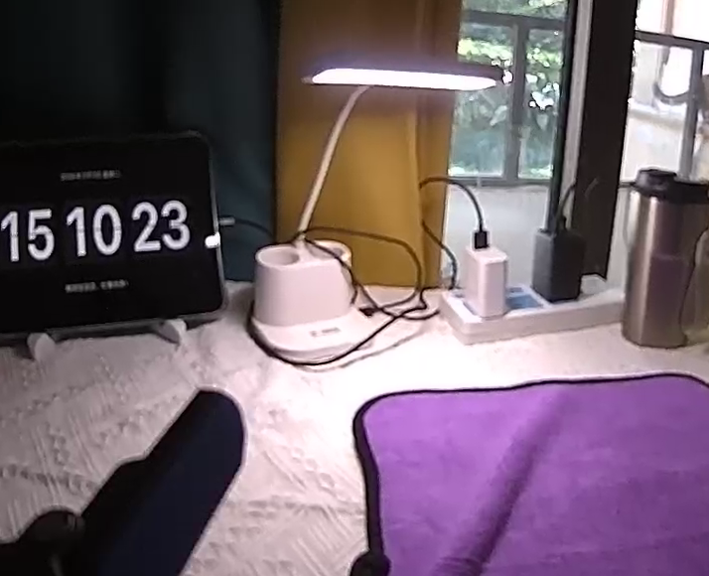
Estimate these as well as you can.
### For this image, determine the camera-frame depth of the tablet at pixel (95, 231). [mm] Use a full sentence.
From the lens, the tablet at pixel (95, 231) is about 535 mm away.

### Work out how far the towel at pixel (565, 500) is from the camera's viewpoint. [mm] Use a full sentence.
The estimated depth of the towel at pixel (565, 500) from the camera is 345 mm.

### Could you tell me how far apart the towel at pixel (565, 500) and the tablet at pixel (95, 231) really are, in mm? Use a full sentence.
The towel at pixel (565, 500) and the tablet at pixel (95, 231) are 453 mm apart.

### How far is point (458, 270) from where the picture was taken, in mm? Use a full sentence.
Seen from the camera, point (458, 270) lies at a depth of 624 mm.

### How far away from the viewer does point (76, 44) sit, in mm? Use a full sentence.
The range from the camera to point (76, 44) is 530 mm.

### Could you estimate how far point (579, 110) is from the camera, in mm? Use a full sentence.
The distance from the camera to point (579, 110) is 681 mm.

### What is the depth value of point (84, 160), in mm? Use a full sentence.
The depth of point (84, 160) is 537 mm.

